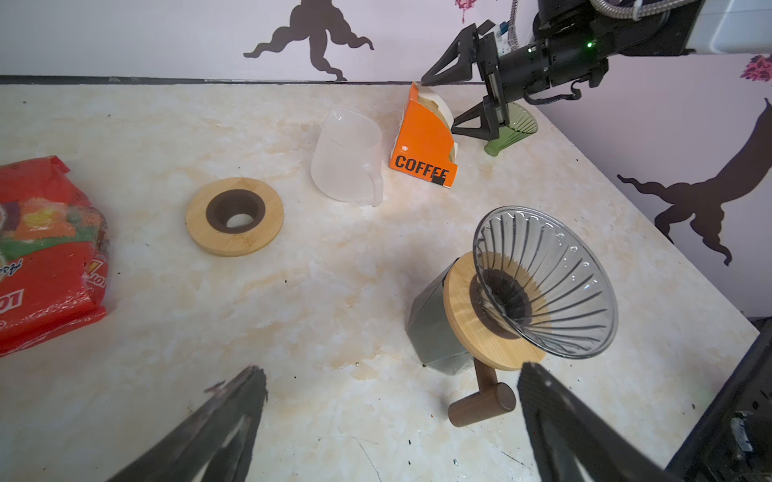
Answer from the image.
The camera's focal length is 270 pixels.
Q1. Which side of the gripper, from the camera's view, would a correct description put the round wooden collar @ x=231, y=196 on, left or right?
A1. left

Q2. Which way should the camera turn, right or left, for the round wooden collar to still be visible after whatever is at the centre of the current view has left the frame?
A2. left

